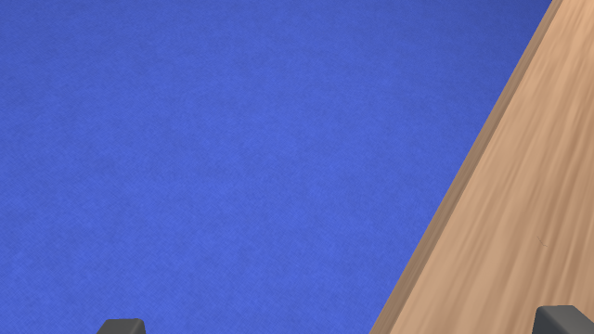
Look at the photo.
Q1. Range to the point at <341, 158>? Roughly is fine.
A1. 1150 millimetres.

Q2. What is the direct line distance between the point at <586, 83> and the point at <201, 5>? Roughly is fine.
A2. 1366 millimetres.

Q3. What's the 3D distance the point at <139, 228> to the point at <457, 4>? Roughly is fine.
A3. 1666 millimetres.

Q4. Estimate how far from the lens the point at <586, 83> is. Roughly is fine.
A4. 245 millimetres.

Q5. Camera distance of the point at <201, 5>? Roughly is fine.
A5. 1349 millimetres.

Q6. I'd like to know the distance between the point at <252, 229> and the point at <341, 158>. Roughly is fine.
A6. 376 millimetres.

Q7. For this image, is the camera closer to the point at <457, 4> or not, when compared with the point at <154, 213>? True or false?
A7. False.

